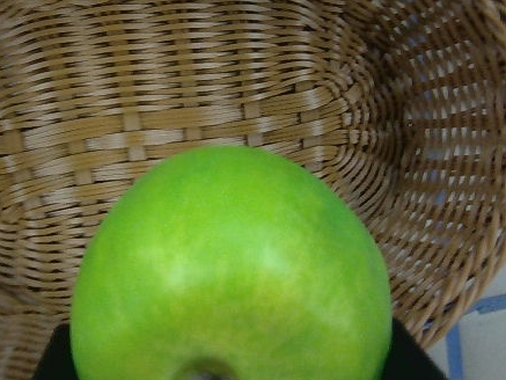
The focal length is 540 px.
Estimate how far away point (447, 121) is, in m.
0.293
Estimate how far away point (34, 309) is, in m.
0.280
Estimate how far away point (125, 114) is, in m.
0.288
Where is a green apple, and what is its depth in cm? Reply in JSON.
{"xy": [228, 291], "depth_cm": 12.0}
